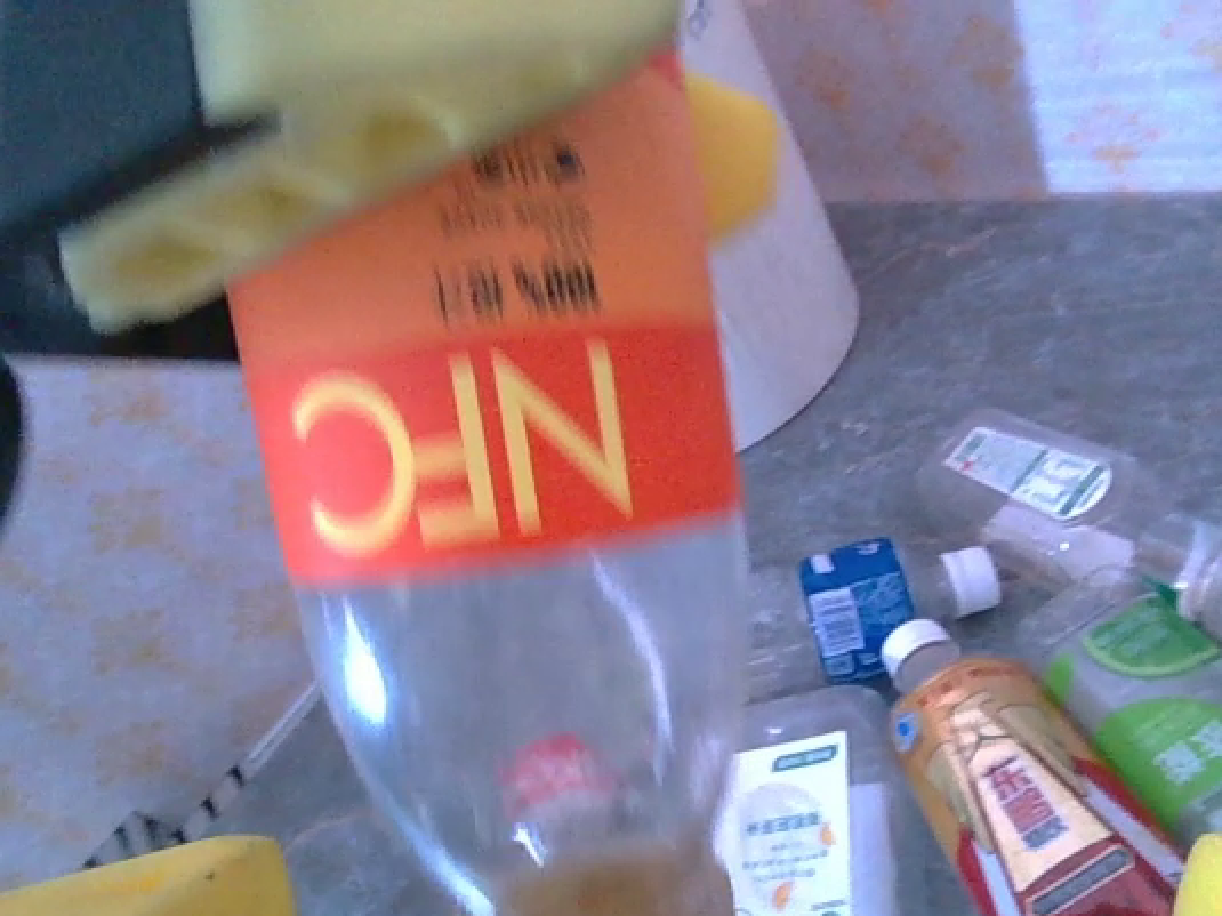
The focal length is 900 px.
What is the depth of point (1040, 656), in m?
0.346
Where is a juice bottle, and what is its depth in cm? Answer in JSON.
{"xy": [1065, 869], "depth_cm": 28.1}
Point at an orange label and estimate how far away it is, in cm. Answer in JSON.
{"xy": [485, 378], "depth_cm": 8.9}
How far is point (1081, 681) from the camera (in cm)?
32.9
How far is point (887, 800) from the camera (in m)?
0.355
